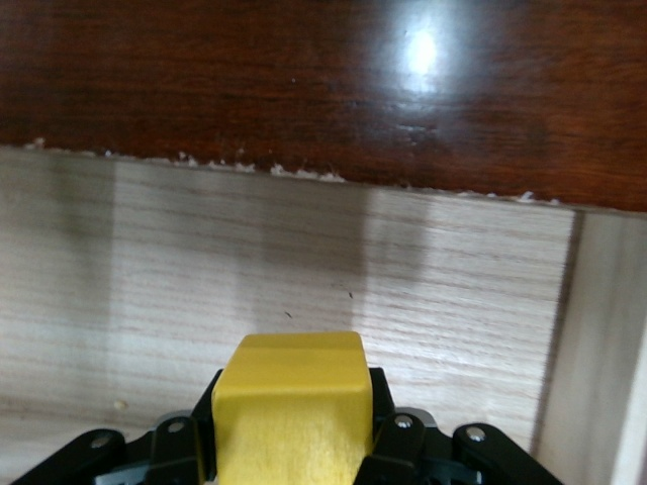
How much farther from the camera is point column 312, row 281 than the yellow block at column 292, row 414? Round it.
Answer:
3 in more distance.
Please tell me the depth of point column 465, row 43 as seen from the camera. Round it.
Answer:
It's about 5 in away.
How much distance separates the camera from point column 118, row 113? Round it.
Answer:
Depth: 5 in.
